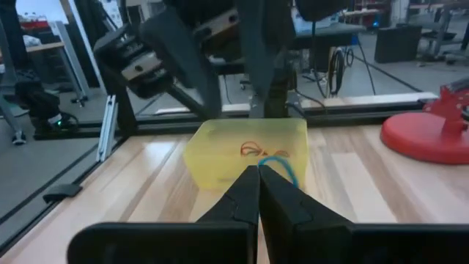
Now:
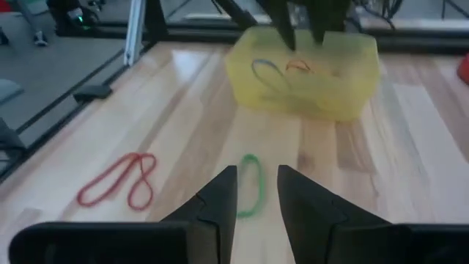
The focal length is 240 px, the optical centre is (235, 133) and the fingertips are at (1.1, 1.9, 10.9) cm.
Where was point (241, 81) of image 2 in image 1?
[199, 167]
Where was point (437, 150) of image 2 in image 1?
[369, 207]
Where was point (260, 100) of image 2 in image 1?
[219, 182]
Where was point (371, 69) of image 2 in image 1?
[304, 144]
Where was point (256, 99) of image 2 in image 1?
[215, 182]
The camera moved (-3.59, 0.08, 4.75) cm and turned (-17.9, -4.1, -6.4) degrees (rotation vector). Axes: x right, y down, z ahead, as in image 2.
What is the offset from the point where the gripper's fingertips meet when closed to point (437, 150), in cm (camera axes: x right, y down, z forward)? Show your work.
Same point in image 1: (369, 207)
Lens distortion: small
Without the rotation = (369, 207) rotated by (17.9, 4.1, 6.4) degrees = (379, 146)
Disparity in x = 379 - 437 = -58 px
Pixels from centre = 379 - 235 = 144 px
Depth = (focal length · move right - pixels from centre · move ahead) / disparity = (240 · (-3.59) - 144 · 4.75) / (-58) = (-861.6 - 684) / (-58) = -1545.6 / (-58) = 26.6 cm
Right of the camera ≈ 22.7 cm
Down from the camera ≈ 1.9 cm
Offset = (right, down, depth) - fingertips = (22.7, 1.9, 26.6) - (1.1, 1.9, 10.9) = (21.6, 0.0, 15.7) cm
Between the fingers? no
